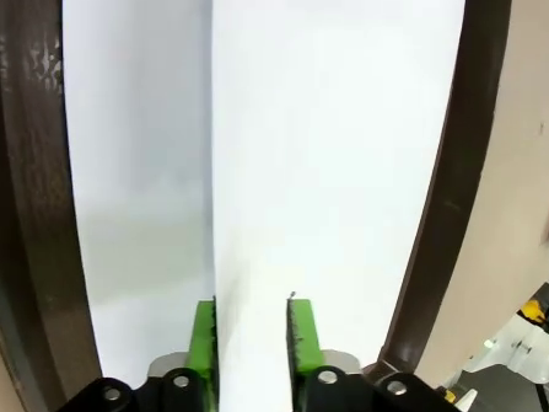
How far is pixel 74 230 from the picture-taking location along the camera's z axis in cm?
14.9

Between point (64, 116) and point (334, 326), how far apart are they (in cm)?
21.8

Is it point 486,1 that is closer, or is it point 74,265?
point 74,265

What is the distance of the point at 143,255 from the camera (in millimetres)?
170

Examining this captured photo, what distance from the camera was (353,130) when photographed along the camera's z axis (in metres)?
0.208

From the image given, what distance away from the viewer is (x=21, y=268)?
14.0cm

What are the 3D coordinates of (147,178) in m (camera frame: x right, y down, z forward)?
(-0.047, -0.010, 0.159)

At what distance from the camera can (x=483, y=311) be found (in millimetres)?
532

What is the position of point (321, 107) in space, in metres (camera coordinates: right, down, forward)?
(0.021, -0.043, 0.190)

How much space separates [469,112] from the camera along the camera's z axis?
26.7 cm

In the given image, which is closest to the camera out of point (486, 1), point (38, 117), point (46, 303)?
point (38, 117)

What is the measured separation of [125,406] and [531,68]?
0.413 meters

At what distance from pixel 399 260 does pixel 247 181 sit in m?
0.161

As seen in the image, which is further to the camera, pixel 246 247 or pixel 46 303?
pixel 246 247

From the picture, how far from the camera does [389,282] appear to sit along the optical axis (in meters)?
0.310

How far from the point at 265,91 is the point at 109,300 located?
10.5 cm

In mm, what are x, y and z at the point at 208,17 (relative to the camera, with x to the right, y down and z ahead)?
(-23, -66, 146)

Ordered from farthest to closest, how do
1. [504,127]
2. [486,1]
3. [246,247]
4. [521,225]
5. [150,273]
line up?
[521,225] > [504,127] > [486,1] > [246,247] > [150,273]

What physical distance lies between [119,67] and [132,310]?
3.93 inches

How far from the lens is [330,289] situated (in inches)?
10.32

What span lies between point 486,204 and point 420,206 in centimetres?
13.8

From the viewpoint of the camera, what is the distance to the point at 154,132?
0.500 ft

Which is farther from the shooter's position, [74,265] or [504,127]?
[504,127]
